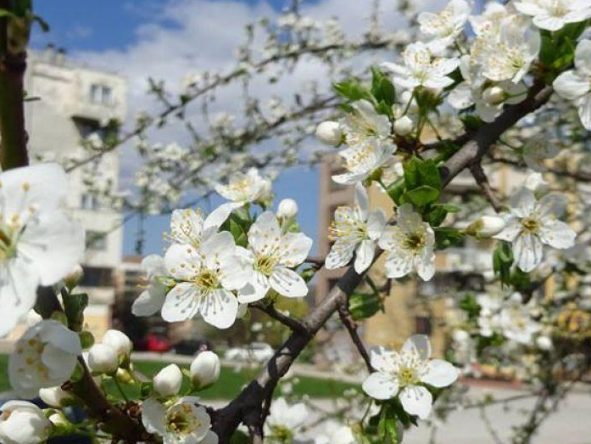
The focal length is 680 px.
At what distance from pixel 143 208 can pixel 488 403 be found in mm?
2718

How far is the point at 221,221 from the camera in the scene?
3.17 feet

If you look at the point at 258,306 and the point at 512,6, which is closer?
the point at 258,306

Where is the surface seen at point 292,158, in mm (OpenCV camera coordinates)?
(-27, -424, 4591)

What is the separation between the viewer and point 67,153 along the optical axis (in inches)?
228

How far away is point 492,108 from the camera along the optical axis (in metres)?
1.30

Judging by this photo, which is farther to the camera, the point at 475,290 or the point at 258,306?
the point at 475,290

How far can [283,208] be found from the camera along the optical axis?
116 centimetres

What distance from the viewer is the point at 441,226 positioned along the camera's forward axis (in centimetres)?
114

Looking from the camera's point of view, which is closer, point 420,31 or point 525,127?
point 420,31

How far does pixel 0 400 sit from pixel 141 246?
178 inches

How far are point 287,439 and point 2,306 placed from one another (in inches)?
38.1

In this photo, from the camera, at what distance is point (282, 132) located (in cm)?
439

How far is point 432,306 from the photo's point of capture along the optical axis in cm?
513

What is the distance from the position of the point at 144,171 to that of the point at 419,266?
4.72 meters

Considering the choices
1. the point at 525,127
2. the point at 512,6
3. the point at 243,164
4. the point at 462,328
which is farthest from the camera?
the point at 243,164

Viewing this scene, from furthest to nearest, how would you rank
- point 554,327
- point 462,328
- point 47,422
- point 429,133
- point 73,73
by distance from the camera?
point 73,73 > point 554,327 > point 462,328 > point 429,133 > point 47,422

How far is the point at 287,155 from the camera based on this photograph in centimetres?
461

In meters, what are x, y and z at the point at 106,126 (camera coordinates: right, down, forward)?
(-1.33, -0.66, 4.70)

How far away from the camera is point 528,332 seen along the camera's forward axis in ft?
8.04

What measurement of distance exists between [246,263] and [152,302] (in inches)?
6.5

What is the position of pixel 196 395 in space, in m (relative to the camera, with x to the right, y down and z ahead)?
(-0.15, 0.26, 0.99)

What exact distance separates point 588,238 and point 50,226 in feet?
8.30
